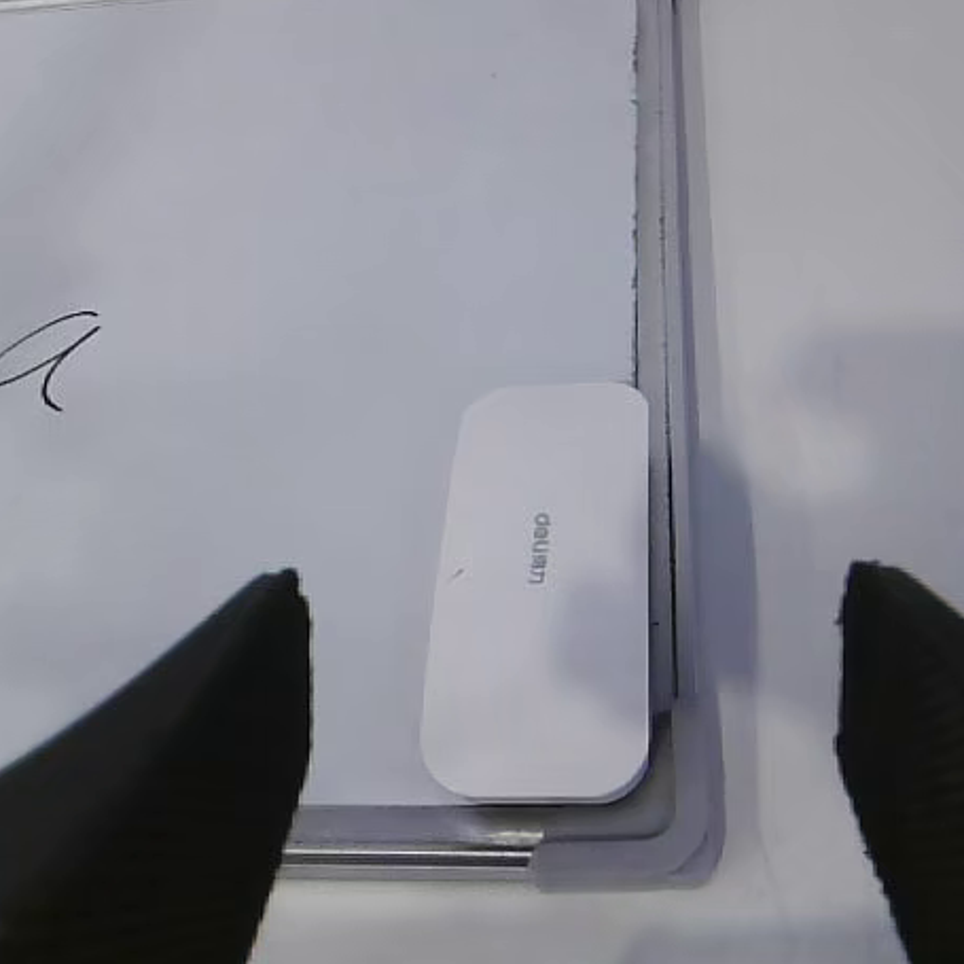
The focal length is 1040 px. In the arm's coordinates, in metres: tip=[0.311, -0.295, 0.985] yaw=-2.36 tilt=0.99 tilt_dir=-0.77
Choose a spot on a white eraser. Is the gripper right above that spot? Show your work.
White eraser: at (543, 590)
Spot straight below the gripper: (583, 879)
Error right in the picture ≈ -0.010 m
Error up in the picture ≈ 0.072 m
Picture right, in the arm's axes = (cos(yaw), sin(yaw)) = (cos(-2.36), sin(-2.36)) = (-0.710, -0.704)
Picture up, in the arm's axes = (-sin(yaw), cos(yaw)) = (0.704, -0.710)
Move = error right · picture right + error up · picture up = -0.010 · (-0.710, -0.704) + 0.072 · (0.704, -0.710) = (0.058, -0.044) m
Goal = tip + move = (0.311, -0.295) + (0.058, -0.044) = (0.369, -0.339) m
Distance to move = √(0.058² + (-0.044)²) = 0.073 m
Lined up (within 0.02 m)? 0.073 ≥ 0.02, so no
